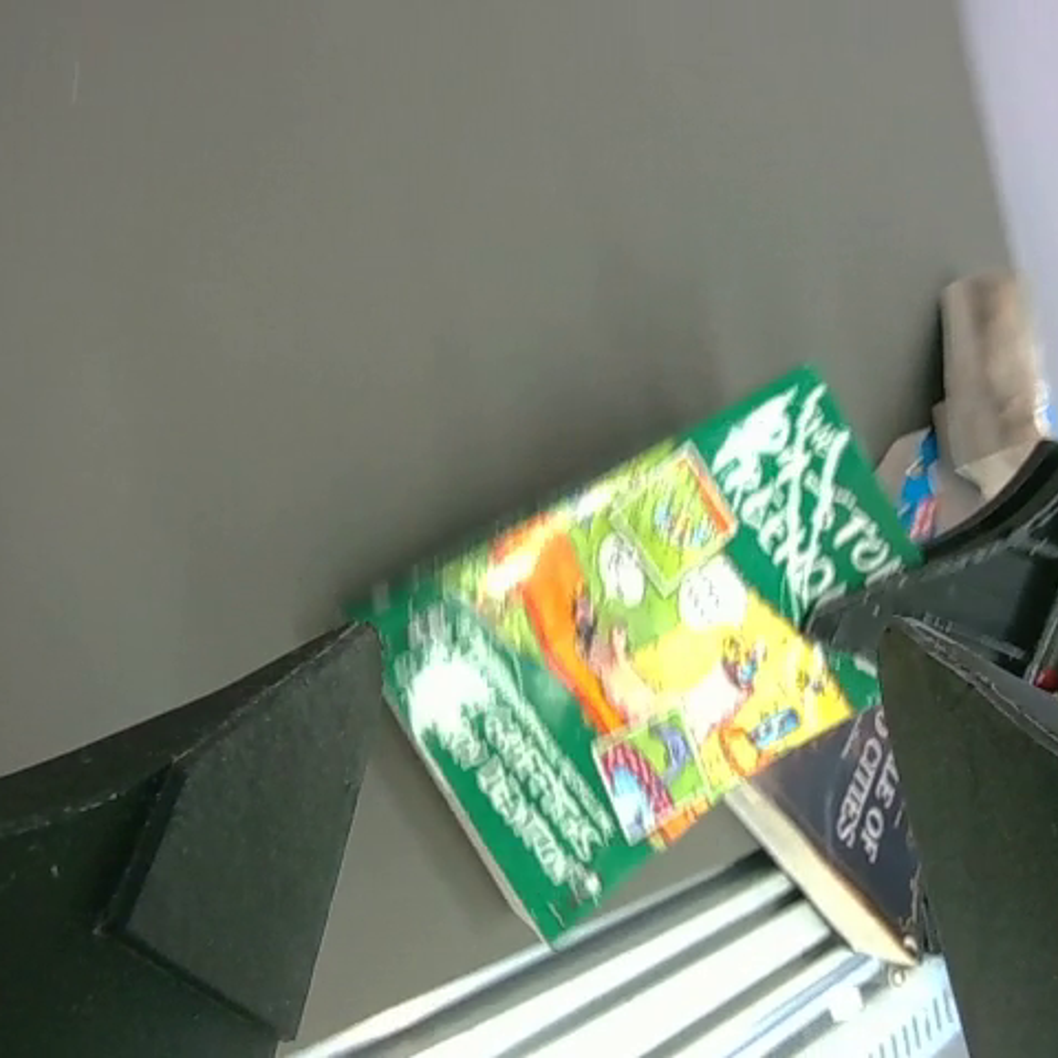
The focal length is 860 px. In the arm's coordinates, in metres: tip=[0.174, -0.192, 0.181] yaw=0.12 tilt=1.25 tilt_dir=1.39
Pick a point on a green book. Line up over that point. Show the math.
Green book: at (602, 666)
Going straight down, the gripper lands at: (281, 696)
Gap right in the image: about 0.096 m
Gap up in the image: about 0.013 m
Image right, in the arm's axes = (cos(yaw), sin(yaw)) = (cos(0.12), sin(0.12)) = (0.993, 0.120)
Image up, in the arm's axes = (-sin(yaw), cos(yaw)) = (-0.120, 0.993)
Move = gap right * image right + gap up * image up = 0.096 * (0.993, 0.120) + 0.013 * (-0.120, 0.993) = (0.094, 0.024) m
Goal = tip + move = (0.174, -0.192) + (0.094, 0.024) = (0.268, -0.168) m
Length of the move = sqrt(0.094^2 + 0.024^2) = 0.097 m
Lined up to begin with (within 0.02 m)? 0.097 >= 0.02, so no
